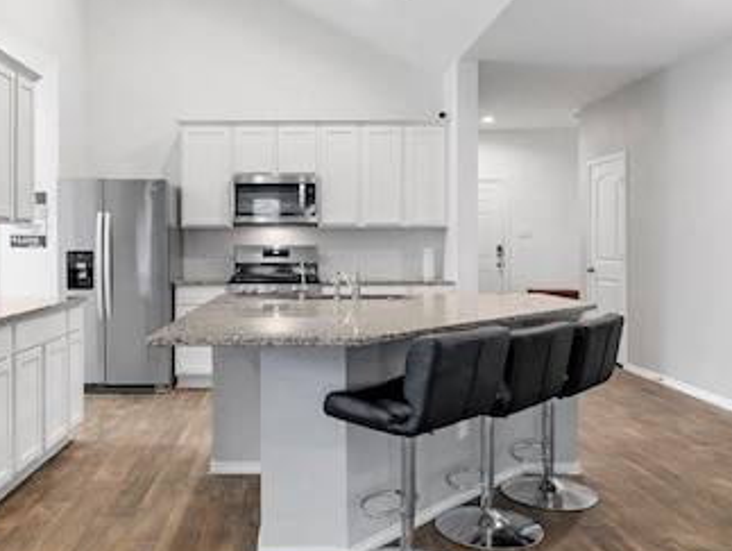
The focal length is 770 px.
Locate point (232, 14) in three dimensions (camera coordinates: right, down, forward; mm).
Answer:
(-1221, -2362, 6812)

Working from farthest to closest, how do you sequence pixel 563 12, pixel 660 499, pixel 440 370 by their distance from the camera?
pixel 563 12, pixel 660 499, pixel 440 370

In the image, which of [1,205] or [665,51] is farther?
[665,51]

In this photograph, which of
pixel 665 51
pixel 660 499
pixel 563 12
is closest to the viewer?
pixel 660 499

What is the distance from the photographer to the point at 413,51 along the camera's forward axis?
21.3ft

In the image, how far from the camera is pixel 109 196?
5.96 metres

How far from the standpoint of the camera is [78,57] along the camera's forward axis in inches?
255

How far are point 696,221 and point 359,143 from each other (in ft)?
8.83

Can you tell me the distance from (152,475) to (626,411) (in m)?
3.31

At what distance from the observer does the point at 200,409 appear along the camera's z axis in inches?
218

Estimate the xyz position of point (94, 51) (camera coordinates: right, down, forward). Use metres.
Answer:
(-2.48, -2.04, 6.74)

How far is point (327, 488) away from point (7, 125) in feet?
9.02

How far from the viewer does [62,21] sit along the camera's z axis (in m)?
6.06

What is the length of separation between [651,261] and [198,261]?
391 centimetres

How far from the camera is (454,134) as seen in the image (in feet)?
20.3

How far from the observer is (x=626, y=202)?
717 centimetres

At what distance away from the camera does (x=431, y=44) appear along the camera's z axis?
611cm

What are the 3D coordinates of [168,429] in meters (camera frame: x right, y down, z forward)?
(-1.29, 1.00, 4.92)

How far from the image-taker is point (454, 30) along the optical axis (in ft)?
18.1

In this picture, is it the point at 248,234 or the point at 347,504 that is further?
the point at 248,234

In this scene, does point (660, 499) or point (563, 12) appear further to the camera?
point (563, 12)

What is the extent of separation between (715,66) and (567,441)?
125 inches

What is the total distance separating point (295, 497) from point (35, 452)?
165cm
